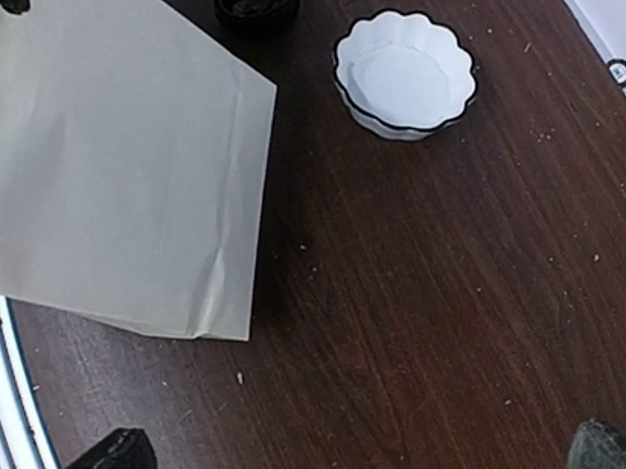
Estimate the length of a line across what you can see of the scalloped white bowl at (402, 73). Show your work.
True size ≈ 12.8 cm
Edge pixels: (376, 18), (433, 131)
Size in pixels = √((433 - 376)² + (131 - 18)²) = 127 px
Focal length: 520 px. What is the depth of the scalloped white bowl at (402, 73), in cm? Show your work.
Distance from the camera = focal length · true size / size in pixels = 520 · 12.8 / 127 = 52.4 cm
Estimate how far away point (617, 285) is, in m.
0.474
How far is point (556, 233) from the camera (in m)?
0.485
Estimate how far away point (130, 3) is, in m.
0.283
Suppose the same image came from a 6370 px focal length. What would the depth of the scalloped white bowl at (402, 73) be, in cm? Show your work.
Distance from the camera = focal length · true size / size in pixels = 6370 · 12.8 / 127 = 642.0 cm
